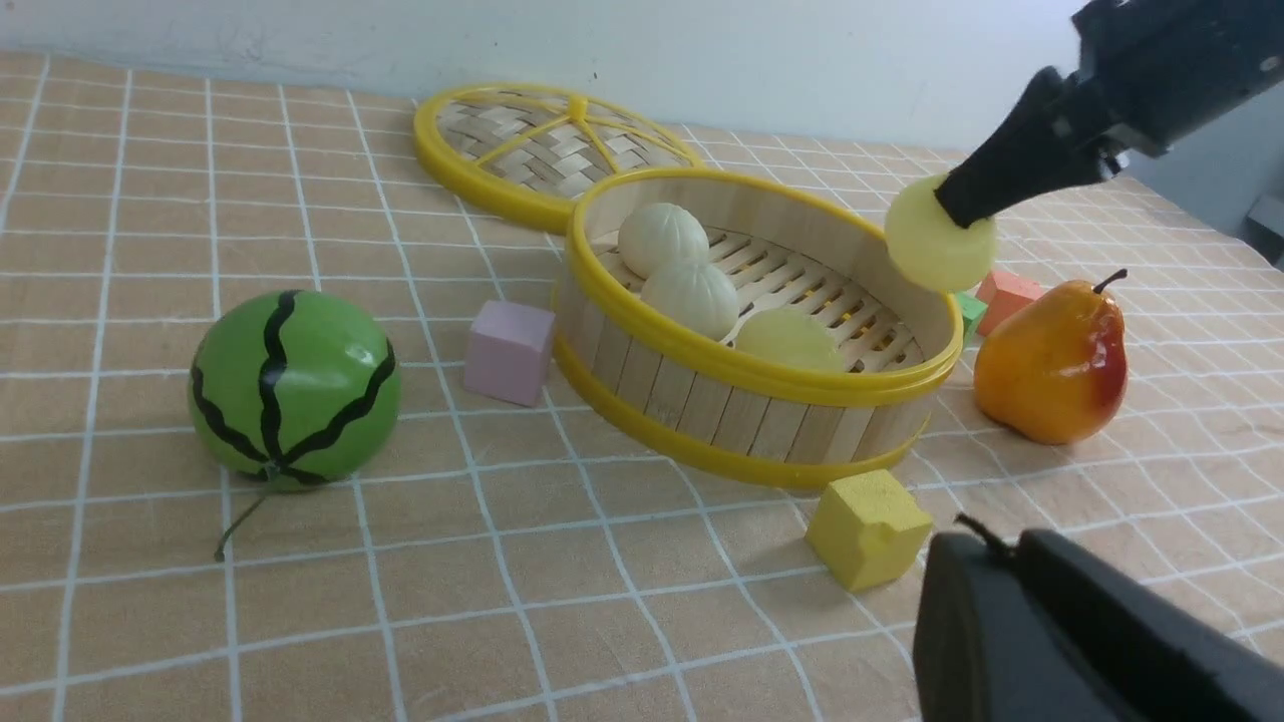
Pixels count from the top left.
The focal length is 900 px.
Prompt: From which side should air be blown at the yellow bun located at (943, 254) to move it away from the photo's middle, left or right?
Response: left

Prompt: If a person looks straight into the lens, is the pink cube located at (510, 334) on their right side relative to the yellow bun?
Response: yes

